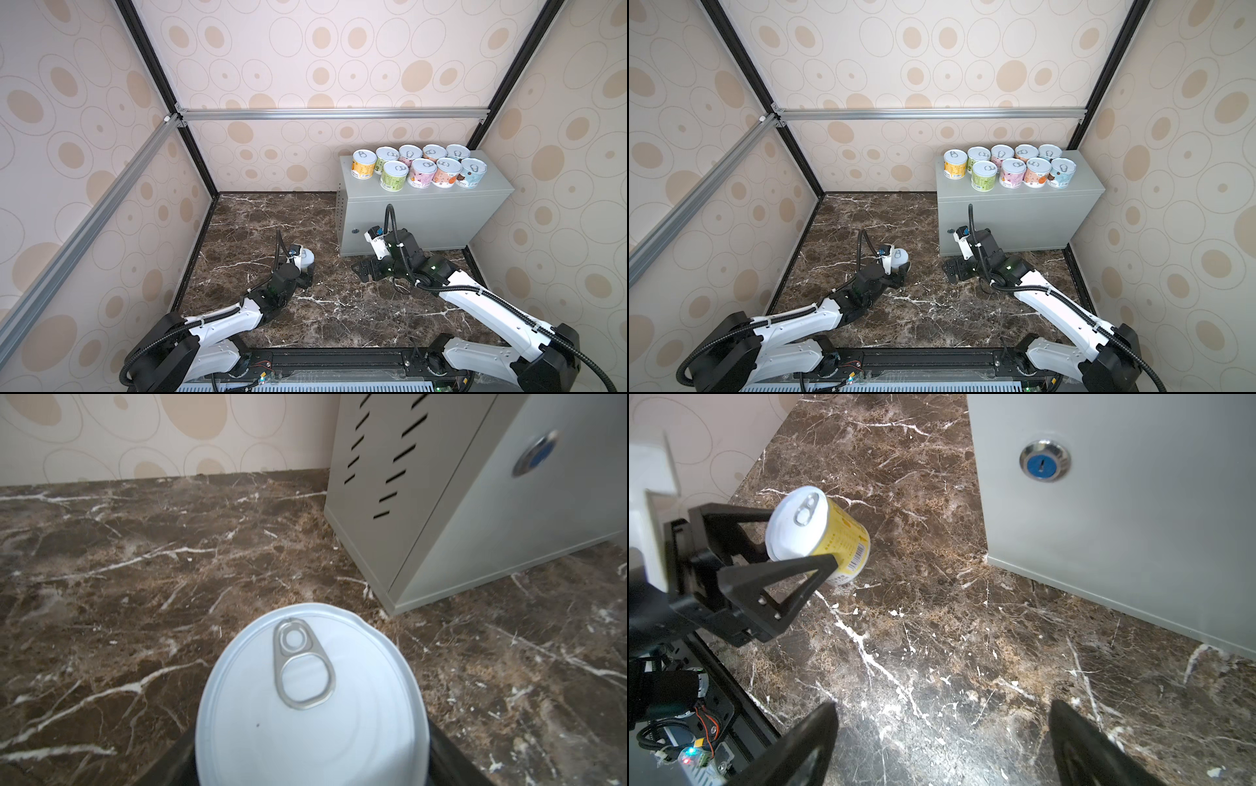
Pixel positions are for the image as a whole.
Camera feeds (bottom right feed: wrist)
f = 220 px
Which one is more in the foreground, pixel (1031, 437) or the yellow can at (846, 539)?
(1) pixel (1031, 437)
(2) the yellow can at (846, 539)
(1)
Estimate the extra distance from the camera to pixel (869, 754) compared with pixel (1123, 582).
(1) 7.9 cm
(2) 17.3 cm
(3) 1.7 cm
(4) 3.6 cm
(1)
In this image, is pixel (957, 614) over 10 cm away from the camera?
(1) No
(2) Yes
(2)
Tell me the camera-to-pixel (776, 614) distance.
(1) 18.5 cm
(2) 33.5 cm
(1)
